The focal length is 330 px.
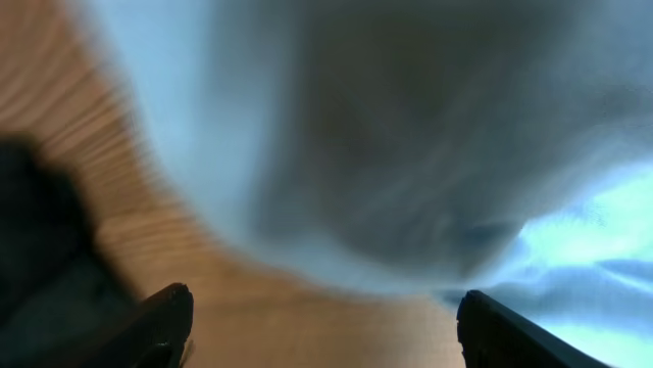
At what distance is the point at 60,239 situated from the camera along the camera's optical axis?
188mm

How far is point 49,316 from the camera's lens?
0.191m

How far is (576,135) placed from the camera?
127 millimetres

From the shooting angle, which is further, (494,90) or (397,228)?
(397,228)

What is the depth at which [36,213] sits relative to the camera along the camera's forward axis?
18.0cm

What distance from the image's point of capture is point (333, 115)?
0.478 feet

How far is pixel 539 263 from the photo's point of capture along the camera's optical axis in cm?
14.4

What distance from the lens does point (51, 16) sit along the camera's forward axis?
0.157 meters

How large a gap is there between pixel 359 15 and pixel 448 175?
0.075m

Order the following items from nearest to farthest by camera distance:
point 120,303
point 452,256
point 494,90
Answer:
point 494,90 < point 452,256 < point 120,303

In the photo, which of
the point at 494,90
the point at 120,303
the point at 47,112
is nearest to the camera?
the point at 494,90

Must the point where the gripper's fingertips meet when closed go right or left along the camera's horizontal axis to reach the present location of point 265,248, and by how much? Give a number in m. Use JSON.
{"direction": "left", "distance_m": 0.033}

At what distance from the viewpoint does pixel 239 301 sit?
0.203 m

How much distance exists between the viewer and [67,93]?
0.172 meters

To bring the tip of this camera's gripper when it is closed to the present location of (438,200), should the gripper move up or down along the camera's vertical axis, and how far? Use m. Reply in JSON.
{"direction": "up", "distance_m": 0.027}

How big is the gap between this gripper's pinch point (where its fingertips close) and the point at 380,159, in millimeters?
74

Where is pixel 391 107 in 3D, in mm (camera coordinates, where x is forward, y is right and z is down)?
(139, 27, -32)

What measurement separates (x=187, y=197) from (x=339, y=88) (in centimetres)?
10.3

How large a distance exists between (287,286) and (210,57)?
0.126m

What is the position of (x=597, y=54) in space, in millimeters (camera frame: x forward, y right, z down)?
(116, 95, -46)

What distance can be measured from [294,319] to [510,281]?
0.120 meters

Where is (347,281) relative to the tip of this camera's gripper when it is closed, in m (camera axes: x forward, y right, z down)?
(0.084, 0.011, 0.018)

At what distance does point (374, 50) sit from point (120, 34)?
0.388 feet

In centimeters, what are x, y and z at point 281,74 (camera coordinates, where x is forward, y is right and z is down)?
(14.4, -2.0, -4.8)

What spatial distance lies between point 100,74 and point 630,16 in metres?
0.221

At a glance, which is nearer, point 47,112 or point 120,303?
point 47,112

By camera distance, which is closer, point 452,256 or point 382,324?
point 452,256
